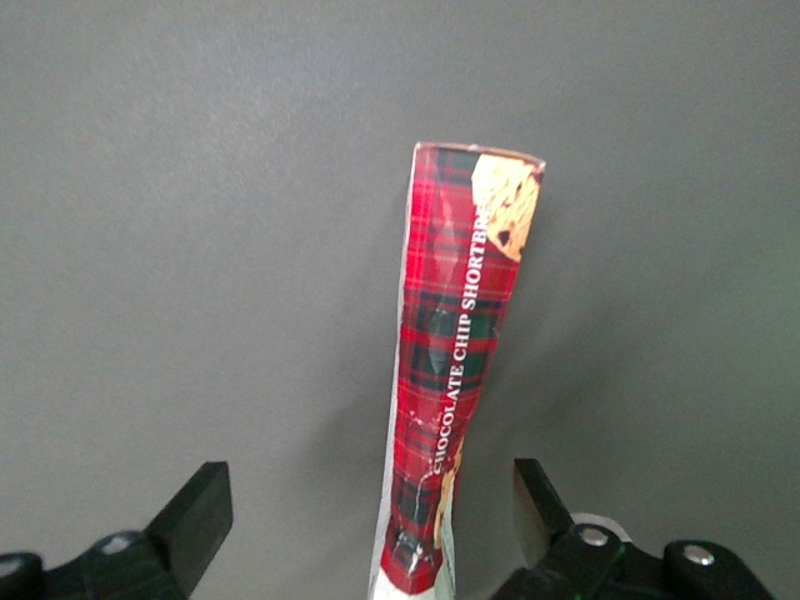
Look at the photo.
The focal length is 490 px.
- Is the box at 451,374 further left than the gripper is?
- no
